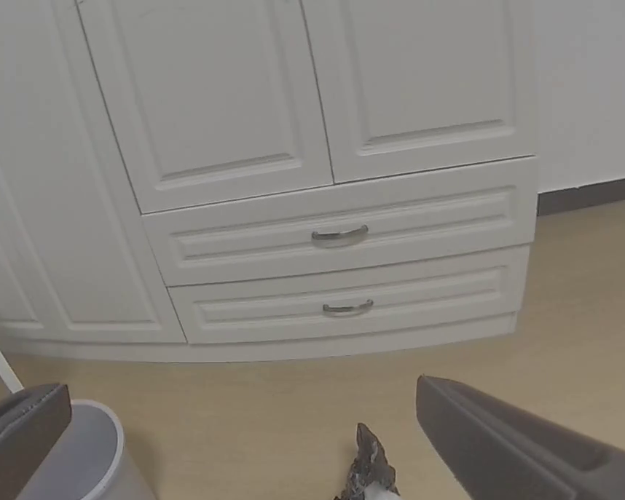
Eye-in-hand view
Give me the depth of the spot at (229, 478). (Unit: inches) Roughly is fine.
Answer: 26 inches
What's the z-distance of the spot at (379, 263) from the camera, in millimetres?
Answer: 776 millimetres
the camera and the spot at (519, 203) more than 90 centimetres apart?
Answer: No
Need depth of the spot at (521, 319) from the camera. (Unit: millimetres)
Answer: 938 millimetres
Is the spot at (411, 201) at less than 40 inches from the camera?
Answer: Yes
